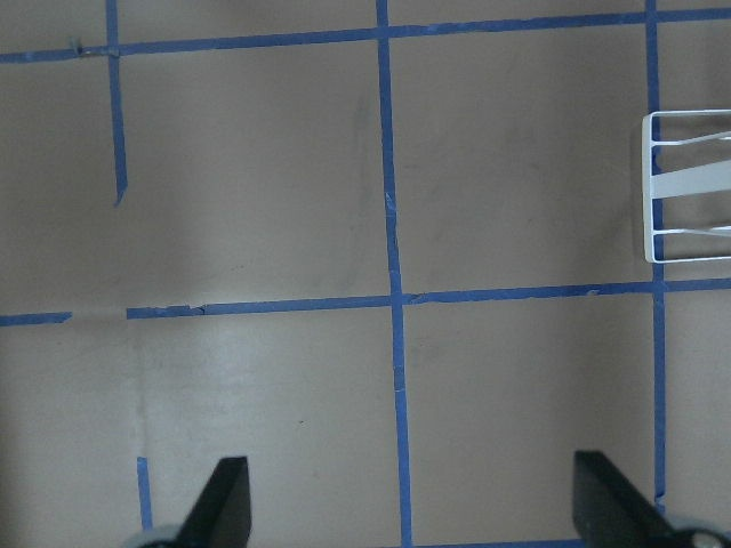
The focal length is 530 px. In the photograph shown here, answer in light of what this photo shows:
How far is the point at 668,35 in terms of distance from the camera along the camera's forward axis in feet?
1.533

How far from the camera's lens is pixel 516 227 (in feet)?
1.579

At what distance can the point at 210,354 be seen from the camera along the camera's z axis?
1.623 ft

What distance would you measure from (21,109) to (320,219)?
0.957 ft

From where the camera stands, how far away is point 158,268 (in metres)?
0.490

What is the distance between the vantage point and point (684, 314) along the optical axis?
0.484m

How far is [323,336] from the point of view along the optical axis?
49.2cm

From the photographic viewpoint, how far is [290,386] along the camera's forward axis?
49.5 centimetres

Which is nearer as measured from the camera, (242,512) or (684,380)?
(242,512)

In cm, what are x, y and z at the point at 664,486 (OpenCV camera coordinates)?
(27.7, 19.9, 49.5)

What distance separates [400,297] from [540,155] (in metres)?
0.179

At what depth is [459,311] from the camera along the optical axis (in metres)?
0.487

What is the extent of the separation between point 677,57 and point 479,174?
0.664 ft

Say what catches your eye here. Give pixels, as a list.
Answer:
- white wire rack (691, 176)

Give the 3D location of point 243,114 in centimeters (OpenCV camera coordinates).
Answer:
(-11.2, -14.4, 47.9)

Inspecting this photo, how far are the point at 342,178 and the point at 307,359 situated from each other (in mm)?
169

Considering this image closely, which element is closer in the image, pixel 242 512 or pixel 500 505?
pixel 242 512
